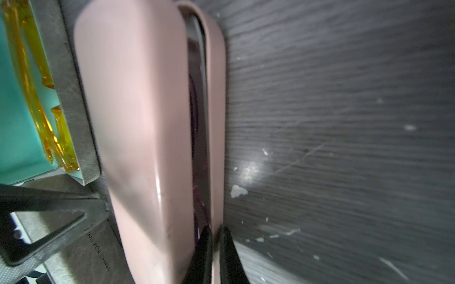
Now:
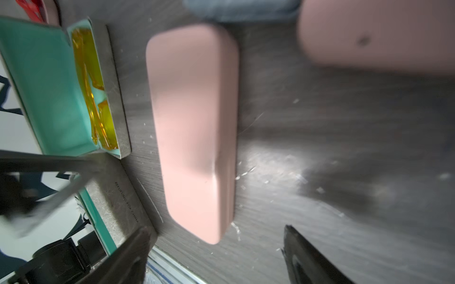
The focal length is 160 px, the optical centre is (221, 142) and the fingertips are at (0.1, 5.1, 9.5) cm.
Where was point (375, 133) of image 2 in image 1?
out of view
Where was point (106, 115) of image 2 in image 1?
[63, 125]
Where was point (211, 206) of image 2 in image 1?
out of view
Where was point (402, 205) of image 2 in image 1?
out of view
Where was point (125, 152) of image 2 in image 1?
[91, 175]
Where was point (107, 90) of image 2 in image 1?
[59, 91]
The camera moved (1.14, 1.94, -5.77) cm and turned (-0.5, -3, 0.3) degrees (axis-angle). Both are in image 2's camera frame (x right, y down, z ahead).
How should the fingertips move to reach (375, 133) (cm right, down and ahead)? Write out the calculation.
Same point in image 1: out of view, so can't triangulate
Depth: about 8.4 cm
Right of the camera = (x - centre x) * depth / focal length = (375 - 221) * 8.4 / 160 = 8.1 cm
Down from the camera = (y - centre y) * depth / focal length = (133 - 142) * 8.4 / 160 = -0.5 cm
From the fingertips = (right, down, depth) - fingertips = (8.1, -0.5, 8.4) - (0.1, 5.1, 9.5) = (8.0, -5.6, -1.1) cm
Between the fingers? no
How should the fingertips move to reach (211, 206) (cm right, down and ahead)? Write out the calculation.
Same point in image 1: out of view, so can't triangulate
Depth: about 12.6 cm
Right of the camera: about -0.7 cm
Down from the camera: about 4.7 cm
From the fingertips = (right, down, depth) - fingertips = (-0.7, 4.7, 12.6) - (0.1, 5.1, 9.5) = (-0.8, -0.4, 3.1) cm
Between the fingers? no
